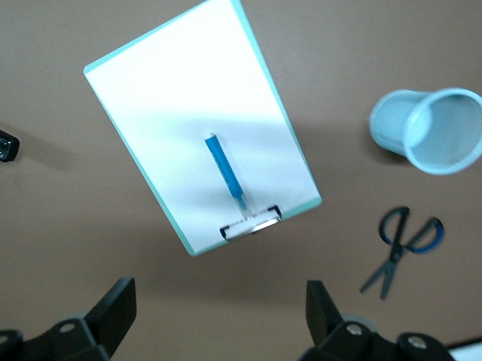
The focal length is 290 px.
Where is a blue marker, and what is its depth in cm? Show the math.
Location: (213, 144)
Opposite edges: (210, 137), (246, 211)
Apparent span = √((246 − 210)² + (211 − 137)²) = 82 px
True span ≈ 12.1 cm
Depth = focal length × true span / apparent span = 290 × 12.1 / 82 = 42.8 cm
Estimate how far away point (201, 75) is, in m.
0.383
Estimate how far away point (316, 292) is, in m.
0.132
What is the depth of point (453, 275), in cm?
46.5
